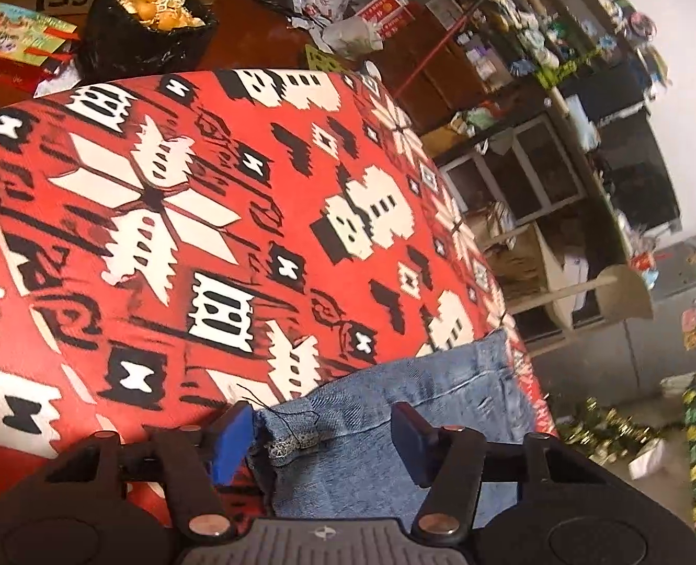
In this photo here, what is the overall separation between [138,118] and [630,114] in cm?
214.3

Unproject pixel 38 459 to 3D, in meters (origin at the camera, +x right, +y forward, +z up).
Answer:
(-0.106, 0.092, -0.058)

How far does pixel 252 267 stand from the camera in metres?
0.20

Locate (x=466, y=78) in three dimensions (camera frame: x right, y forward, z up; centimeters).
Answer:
(53.4, 151.0, 91.7)

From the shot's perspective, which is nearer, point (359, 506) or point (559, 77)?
point (359, 506)

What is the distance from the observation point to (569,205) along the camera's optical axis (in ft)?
5.59

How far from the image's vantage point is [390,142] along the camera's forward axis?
0.39 meters

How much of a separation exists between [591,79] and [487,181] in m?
0.79

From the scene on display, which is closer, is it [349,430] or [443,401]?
[349,430]

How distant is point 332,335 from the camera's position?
22.4cm

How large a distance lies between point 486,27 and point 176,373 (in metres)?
1.86

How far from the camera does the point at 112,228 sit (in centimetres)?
14.4

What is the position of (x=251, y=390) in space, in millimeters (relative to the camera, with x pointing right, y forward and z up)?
(-44, 170, -49)

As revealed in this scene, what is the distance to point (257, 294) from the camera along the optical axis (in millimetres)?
193

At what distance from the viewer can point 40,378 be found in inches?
4.06

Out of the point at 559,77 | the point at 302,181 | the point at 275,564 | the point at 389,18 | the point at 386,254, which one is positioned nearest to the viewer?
the point at 275,564

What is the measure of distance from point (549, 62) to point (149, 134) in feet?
6.01

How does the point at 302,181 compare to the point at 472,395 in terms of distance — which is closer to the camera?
the point at 302,181

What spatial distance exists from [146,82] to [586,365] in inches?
78.08

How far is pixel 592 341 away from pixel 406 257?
5.512ft

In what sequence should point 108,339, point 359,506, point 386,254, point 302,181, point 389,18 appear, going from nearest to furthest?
point 108,339, point 359,506, point 302,181, point 386,254, point 389,18

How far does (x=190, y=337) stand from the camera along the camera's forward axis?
6.19 inches

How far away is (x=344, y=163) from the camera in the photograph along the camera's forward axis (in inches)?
11.87
